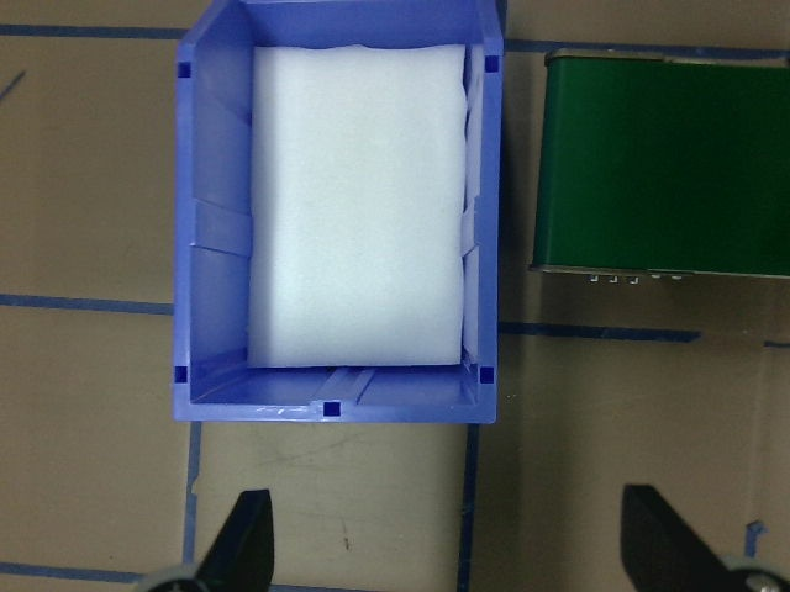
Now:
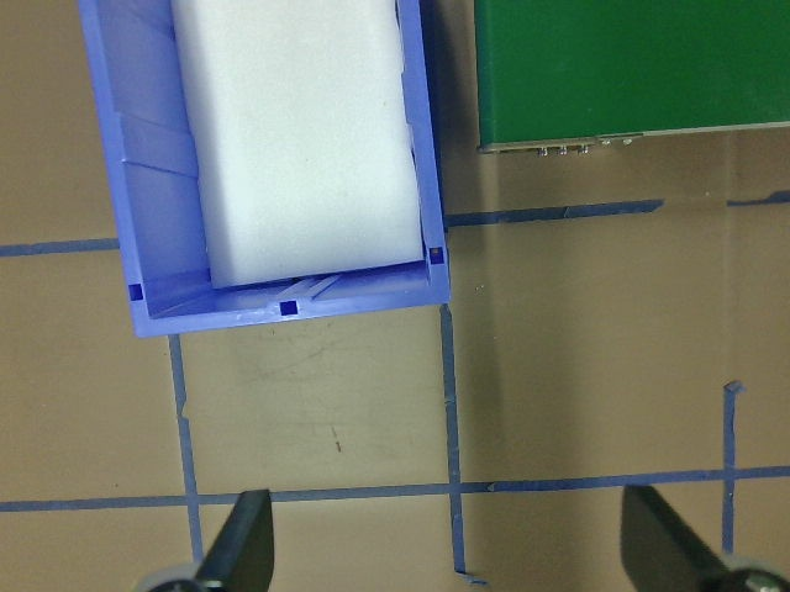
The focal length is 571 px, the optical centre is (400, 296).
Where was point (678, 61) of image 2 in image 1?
[731, 209]
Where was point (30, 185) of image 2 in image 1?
[79, 241]
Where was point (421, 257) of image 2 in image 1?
[459, 363]
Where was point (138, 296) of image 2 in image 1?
[183, 379]
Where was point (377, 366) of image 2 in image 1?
[398, 464]
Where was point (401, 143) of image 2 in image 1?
[453, 249]
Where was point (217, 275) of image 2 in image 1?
[254, 355]
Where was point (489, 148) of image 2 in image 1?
[541, 268]
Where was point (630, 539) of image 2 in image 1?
on the gripper
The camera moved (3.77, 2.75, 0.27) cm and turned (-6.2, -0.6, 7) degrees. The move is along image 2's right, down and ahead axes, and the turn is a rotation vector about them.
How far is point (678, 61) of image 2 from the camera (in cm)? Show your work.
In image 1: (731, 209)
Lens distortion: small
Corrected for the turn = (731, 209) rotated by (6.2, 0.6, -7) degrees = (731, 102)
Shift in x = 731 - 678 = 53 px
Pixels from centre = 731 - 400 = 331 px
Depth = (focal length * move right - pixels from centre * move ahead) / shift = (571 * 3.77 - 331 * 0.27) / 53 = (2152.67 - 89.37) / 53 = 2063.3 / 53 = 38.9 cm
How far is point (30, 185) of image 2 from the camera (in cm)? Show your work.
In image 1: (79, 241)
Lens distortion: small
Corrected for the turn = (79, 241) rotated by (6.2, 0.6, -7) degrees = (75, 218)
Shift in x = 75 - 30 = 45 px
Pixels from centre = 75 - 400 = -325 px
Depth = (focal length * move right - pixels from centre * move ahead) / shift = (571 * 3.77 - (-325) * 0.27) / 45 = (2152.67 - (-87.75)) / 45 = 2240.42 / 45 = 49.8 cm
